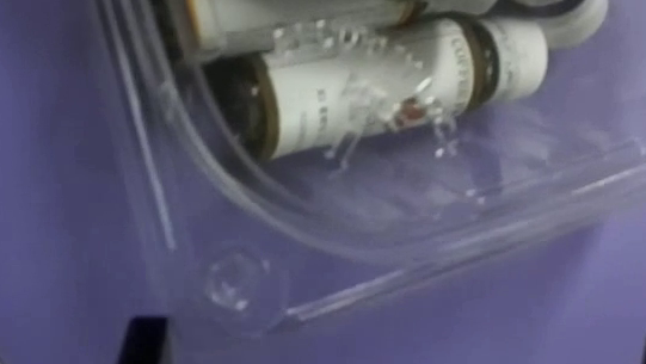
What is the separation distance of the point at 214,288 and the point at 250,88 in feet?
0.184

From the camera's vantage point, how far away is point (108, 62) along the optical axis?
0.201 metres

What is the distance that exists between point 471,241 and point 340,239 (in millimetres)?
42

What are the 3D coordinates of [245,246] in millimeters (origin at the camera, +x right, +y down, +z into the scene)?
(-20, 17, 223)

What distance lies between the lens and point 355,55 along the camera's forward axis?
0.644 feet

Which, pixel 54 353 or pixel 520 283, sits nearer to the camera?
pixel 54 353

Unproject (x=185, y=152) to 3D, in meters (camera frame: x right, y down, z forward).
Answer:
(-0.033, -0.007, 0.211)

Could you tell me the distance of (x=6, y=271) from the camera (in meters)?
0.197

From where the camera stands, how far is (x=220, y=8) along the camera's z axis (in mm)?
179

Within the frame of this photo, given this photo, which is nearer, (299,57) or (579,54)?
(299,57)

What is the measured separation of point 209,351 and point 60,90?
0.076 m

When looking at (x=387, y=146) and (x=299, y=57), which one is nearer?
(x=299, y=57)

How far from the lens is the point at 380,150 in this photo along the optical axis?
235 millimetres

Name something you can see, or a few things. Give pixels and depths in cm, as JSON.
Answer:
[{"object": "round snap", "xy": [235, 279], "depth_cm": 22.4}]

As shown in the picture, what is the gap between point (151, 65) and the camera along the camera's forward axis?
202 millimetres

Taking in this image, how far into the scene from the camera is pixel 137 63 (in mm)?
203

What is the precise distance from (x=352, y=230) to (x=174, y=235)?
1.96 inches

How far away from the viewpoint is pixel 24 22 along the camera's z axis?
192mm
